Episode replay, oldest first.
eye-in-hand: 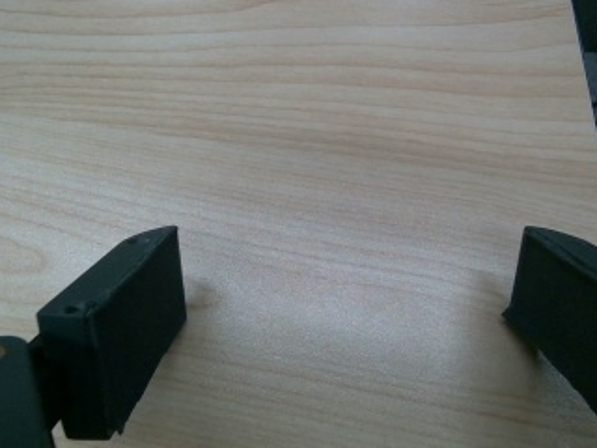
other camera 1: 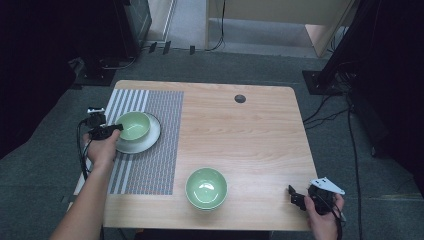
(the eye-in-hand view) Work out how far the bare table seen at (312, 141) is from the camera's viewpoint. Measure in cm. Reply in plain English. Measured from the camera, the bare table seen at (312, 141) is 12.8 cm away.
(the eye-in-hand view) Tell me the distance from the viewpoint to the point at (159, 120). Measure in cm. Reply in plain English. Judging by eye, the point at (159, 120) is 13.4 cm from the camera.
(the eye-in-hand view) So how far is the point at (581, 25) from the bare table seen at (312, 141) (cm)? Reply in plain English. The estimated distance from the bare table seen at (312, 141) to the point at (581, 25) is 150.4 cm.
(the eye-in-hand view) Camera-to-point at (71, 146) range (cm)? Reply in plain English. The point at (71, 146) lies at roughly 13.0 cm from the camera.
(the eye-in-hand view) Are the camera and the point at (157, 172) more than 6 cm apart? yes
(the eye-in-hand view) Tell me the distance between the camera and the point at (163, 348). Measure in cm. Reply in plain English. The estimated depth of the point at (163, 348) from the camera is 8.1 cm.
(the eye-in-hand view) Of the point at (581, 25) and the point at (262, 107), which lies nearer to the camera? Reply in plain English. Measured from the camera, the closer of the point at (581, 25) and the point at (262, 107) is the point at (262, 107).
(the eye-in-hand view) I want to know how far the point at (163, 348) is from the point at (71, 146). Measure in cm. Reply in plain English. Measured in 3D, the distance from the point at (163, 348) to the point at (71, 146) is 8.3 cm.
